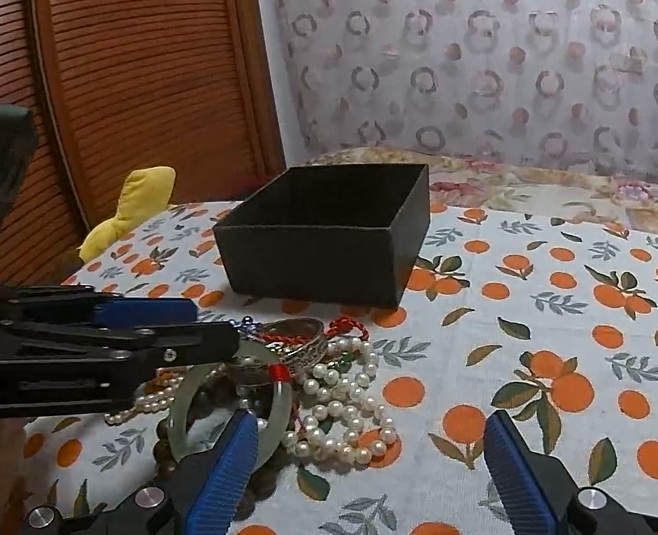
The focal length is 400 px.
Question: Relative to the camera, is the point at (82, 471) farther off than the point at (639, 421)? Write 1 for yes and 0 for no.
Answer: 1

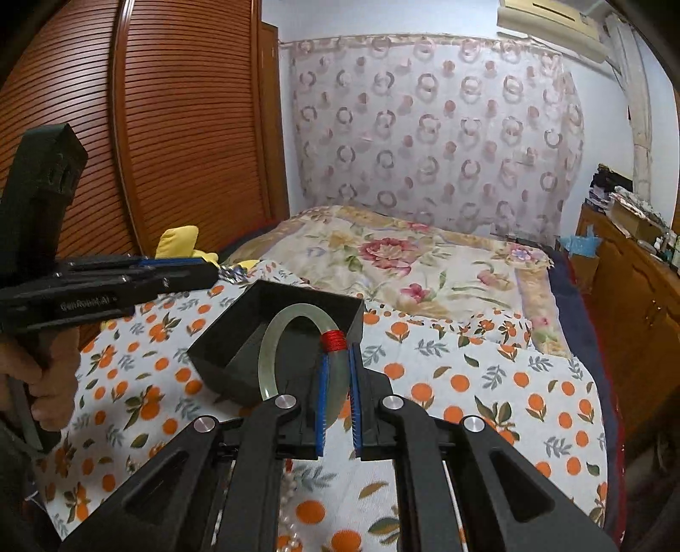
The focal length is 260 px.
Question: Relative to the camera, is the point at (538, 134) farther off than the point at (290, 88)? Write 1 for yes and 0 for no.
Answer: 0

